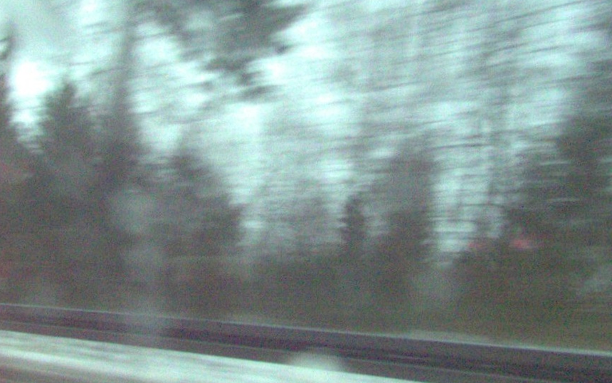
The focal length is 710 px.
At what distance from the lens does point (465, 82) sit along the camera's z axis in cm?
1094

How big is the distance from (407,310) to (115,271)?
16.7ft

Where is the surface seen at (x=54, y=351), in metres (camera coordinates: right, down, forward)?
(-3.86, 2.39, 10.39)

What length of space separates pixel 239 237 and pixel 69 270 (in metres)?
4.18

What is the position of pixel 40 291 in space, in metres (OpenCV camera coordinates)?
(-4.79, 1.74, 12.21)

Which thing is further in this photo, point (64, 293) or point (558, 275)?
point (64, 293)

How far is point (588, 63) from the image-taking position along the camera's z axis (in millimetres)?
10022

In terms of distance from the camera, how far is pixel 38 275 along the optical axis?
40.9 ft

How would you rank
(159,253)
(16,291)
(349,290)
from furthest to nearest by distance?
1. (16,291)
2. (159,253)
3. (349,290)

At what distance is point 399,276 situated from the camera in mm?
9768

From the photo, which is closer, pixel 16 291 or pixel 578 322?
pixel 578 322

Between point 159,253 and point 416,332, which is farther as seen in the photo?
point 159,253

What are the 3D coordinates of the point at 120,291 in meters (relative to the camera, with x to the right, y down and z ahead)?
(-3.13, 1.65, 11.64)

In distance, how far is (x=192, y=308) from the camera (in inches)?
400

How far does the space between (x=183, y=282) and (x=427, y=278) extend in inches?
156

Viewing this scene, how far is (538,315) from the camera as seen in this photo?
8400 millimetres

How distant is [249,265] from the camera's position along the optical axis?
10.8m

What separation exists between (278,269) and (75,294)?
377 cm

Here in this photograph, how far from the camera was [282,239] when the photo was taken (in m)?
13.2

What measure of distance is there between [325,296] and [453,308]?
189 cm

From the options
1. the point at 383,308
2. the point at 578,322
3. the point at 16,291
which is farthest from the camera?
the point at 16,291

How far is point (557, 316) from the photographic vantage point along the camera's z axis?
8.41 meters

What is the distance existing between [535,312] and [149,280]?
6259 mm
